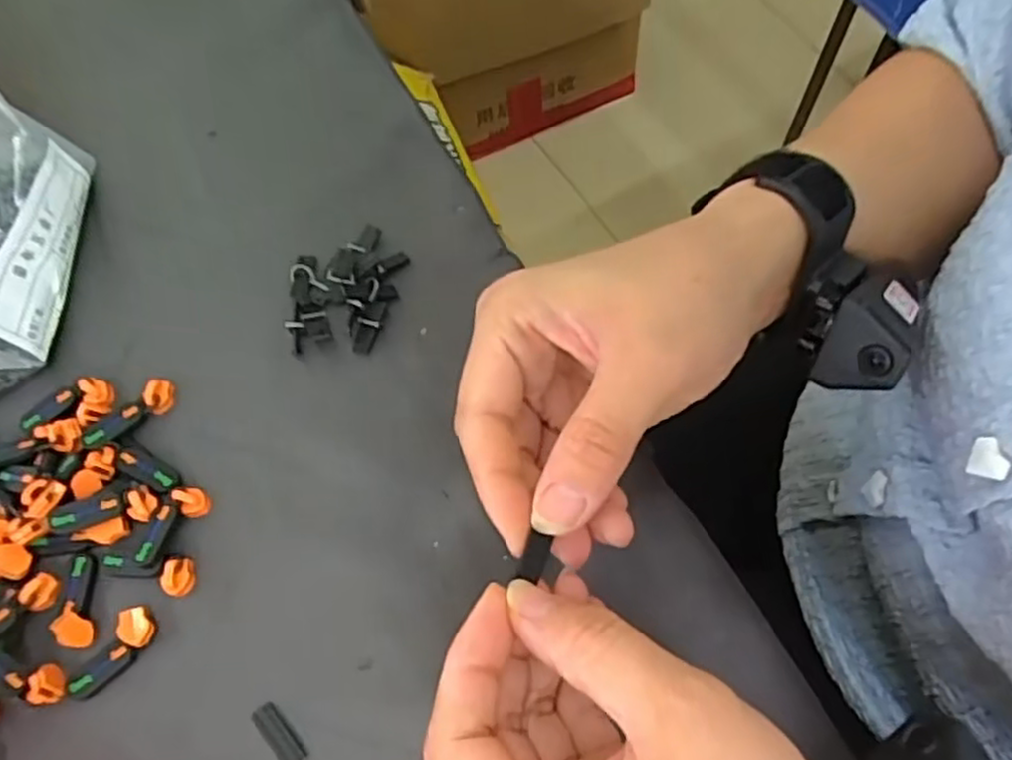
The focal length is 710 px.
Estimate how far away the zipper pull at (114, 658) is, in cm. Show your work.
Endpoints: (148, 608), (77, 700)
True size ≈ 4.2 cm
Size in the image = sqrt((148 - 77)^2 + (700 - 608)^2) = 116 px
Distance = focal length * true size / size in the image = 710 * 4.2 / 116 = 25.7 cm
